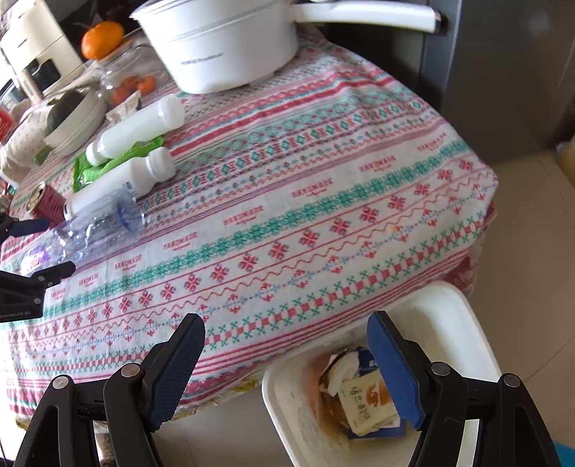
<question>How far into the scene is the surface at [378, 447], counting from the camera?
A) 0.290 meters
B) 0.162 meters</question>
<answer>A) 0.290 meters</answer>
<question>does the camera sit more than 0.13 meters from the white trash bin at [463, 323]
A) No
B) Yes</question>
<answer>B) Yes</answer>
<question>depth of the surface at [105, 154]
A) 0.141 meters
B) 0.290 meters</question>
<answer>B) 0.290 meters</answer>
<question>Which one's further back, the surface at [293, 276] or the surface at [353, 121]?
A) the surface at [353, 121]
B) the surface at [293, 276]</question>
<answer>A) the surface at [353, 121]</answer>
